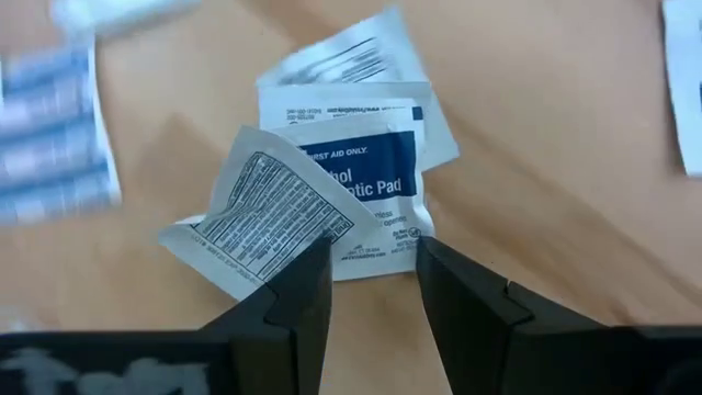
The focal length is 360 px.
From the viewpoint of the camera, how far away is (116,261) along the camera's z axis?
12.3 centimetres

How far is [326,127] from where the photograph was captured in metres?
0.11

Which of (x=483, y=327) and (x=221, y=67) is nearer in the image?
(x=483, y=327)

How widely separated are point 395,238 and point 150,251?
0.272 ft

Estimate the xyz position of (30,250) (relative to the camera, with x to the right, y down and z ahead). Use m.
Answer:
(-0.114, 0.020, 0.128)

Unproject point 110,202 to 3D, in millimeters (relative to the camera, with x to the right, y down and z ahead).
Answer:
(-82, 2, 123)

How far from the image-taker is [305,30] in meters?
0.11

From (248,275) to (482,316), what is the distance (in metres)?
0.07

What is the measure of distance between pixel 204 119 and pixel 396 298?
0.09 meters

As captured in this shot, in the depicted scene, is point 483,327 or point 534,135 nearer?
point 483,327

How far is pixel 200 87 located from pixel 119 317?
0.08 m

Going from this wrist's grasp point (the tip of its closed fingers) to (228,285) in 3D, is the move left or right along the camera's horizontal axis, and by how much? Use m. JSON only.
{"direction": "left", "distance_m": 0.049}

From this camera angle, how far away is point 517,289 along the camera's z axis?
75 mm

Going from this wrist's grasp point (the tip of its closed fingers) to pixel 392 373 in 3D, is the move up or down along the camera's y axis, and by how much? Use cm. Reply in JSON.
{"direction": "down", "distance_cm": 3.7}

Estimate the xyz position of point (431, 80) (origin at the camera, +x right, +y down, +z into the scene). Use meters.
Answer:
(0.025, -0.035, 0.109)

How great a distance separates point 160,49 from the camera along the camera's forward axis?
0.393ft

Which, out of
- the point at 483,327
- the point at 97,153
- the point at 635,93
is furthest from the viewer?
the point at 97,153

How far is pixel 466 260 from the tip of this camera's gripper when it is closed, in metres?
0.03

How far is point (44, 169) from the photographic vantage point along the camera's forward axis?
0.413 feet

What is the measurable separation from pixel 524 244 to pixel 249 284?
0.09m

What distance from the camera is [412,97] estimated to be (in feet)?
0.36

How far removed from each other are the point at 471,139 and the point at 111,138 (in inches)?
4.72

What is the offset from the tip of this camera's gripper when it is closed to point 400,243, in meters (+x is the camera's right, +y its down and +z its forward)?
(0.006, -0.004, 0.000)

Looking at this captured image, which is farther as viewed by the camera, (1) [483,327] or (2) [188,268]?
(2) [188,268]

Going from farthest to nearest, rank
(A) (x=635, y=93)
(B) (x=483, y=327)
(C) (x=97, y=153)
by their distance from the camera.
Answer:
1. (C) (x=97, y=153)
2. (A) (x=635, y=93)
3. (B) (x=483, y=327)

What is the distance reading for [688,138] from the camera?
0.10 metres

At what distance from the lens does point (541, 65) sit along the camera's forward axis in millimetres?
105
